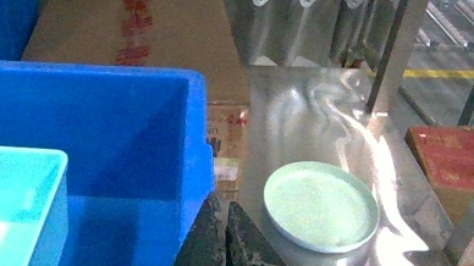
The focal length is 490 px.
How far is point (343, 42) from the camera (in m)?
1.746
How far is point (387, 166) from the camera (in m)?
0.884
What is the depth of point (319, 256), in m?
0.731
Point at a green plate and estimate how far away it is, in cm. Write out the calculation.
Pixel: (319, 205)
Endpoints: (267, 180), (374, 234)
Size in the image = sqrt((374 - 267)^2 + (234 - 180)^2) = 120 px
Physical size: about 18.5 cm
Distance from the camera = focal length * physical size / size in the image = 490 * 18.5 / 120 = 75.5 cm
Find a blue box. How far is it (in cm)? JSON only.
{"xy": [119, 216], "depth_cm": 54.9}
